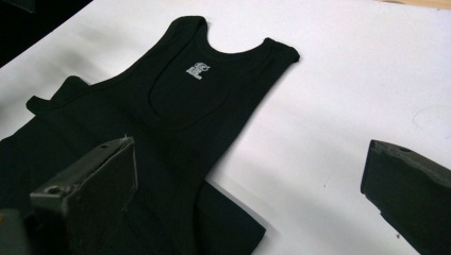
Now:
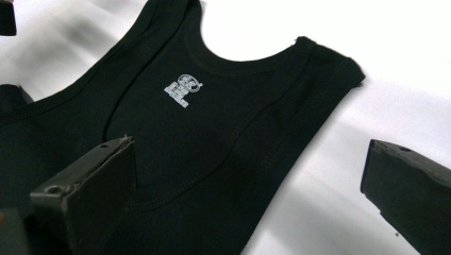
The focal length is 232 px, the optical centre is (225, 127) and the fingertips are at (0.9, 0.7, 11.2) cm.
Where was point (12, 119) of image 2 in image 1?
[80, 94]
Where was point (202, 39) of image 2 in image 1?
[208, 43]
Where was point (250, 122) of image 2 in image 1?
[238, 83]
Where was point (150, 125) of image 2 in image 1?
[178, 90]
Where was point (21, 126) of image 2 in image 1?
[91, 96]
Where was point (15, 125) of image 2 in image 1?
[85, 97]
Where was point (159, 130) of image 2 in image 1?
[184, 92]
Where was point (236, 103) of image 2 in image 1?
[230, 74]
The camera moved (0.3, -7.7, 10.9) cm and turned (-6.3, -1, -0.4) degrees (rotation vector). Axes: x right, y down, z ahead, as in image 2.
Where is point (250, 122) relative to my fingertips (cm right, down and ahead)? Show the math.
Same point in image 1: (238, 83)
Lens distortion: small
Corrected for the turn = (238, 83) rotated by (6.3, 1, 0.4) degrees = (243, 56)
Parallax in y = 56 - 122 = -66 px
Pixels from centre = 56 - 127 = -71 px
Depth = (focal length * move down - pixels from centre * move ahead) / parallax = (232 * (-7.7) - (-71) * 10.9) / (-66) = (-1786.4 - (-773.9)) / (-66) = -1012.5 / (-66) = 15.3 cm
Right of the camera = (x - centre x) * depth / focal length = (250 - 225) * 15.3 / 232 = 1.6 cm
Down from the camera = (y - centre y) * depth / focal length = (122 - 127) * 15.3 / 232 = -0.3 cm
From the fingertips = (right, down, depth) - fingertips = (1.6, -0.3, 15.3) - (0.9, 0.7, 11.2) = (0.7, -1.0, 4.1) cm
Would the fingertips close on that exact spot? no
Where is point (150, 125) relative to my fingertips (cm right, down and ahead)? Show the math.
Same point in image 1: (178, 90)
Lens distortion: small
Corrected for the turn = (178, 90) rotated by (6.3, 1, 0.4) degrees = (181, 63)
Parallax in y = 63 - 125 = -62 px
Pixels from centre = 63 - 127 = -64 px
Depth = (focal length * move down - pixels from centre * move ahead) / parallax = (232 * (-7.7) - (-64) * 10.9) / (-62) = (-1786.4 - (-697.6)) / (-62) = -1088.8 / (-62) = 17.6 cm
Right of the camera = (x - centre x) * depth / focal length = (150 - 225) * 17.6 / 232 = -5.7 cm
Down from the camera = (y - centre y) * depth / focal length = (125 - 127) * 17.6 / 232 = -0.2 cm
From the fingertips = (right, down, depth) - fingertips = (-5.7, -0.2, 17.6) - (0.9, 0.7, 11.2) = (-6.6, -0.9, 6.4) cm
Would the fingertips close on that exact spot? no
